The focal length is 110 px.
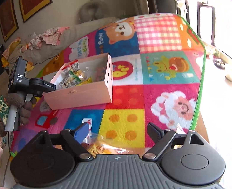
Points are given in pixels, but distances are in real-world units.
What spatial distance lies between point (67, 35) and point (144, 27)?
976 mm

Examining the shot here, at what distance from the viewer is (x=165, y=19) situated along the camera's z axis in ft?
1.242

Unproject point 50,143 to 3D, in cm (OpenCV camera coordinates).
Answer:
(-4.8, 3.5, 6.4)

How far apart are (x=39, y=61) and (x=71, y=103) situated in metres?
1.455

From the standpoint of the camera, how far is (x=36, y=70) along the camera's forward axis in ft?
3.440

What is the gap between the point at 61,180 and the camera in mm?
34

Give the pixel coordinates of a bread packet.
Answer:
(98,147)

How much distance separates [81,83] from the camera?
331 mm

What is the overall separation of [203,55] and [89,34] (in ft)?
1.829

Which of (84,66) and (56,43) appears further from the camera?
(56,43)

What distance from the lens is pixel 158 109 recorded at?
0.241 m

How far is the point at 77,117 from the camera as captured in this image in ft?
0.884

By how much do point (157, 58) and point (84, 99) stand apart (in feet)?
1.056

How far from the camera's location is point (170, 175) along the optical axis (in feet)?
0.122

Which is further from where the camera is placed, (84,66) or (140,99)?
(84,66)

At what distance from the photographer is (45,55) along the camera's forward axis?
1.183 m

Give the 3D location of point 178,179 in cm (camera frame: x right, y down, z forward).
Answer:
(2.9, 3.9, 3.2)

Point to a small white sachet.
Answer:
(86, 121)
